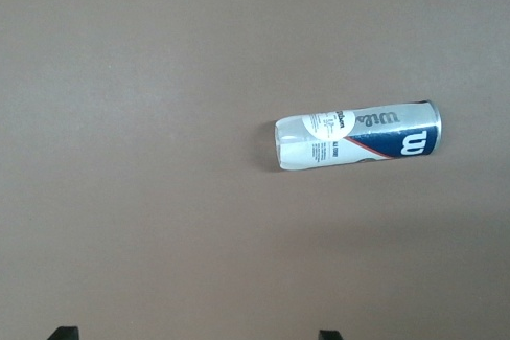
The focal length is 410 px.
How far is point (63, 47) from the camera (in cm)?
59.9
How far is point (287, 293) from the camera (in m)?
0.652
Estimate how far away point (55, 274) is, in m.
0.663
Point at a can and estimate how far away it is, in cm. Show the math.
Position in the image: (403, 130)
Edges: (276, 145), (440, 126)
Apparent size = √((440 − 276)² + (145 − 126)²) = 165 px
Actual size ≈ 21.6 cm
Depth = focal length × actual size / apparent size = 410 × 21.6 / 165 = 53.7 cm
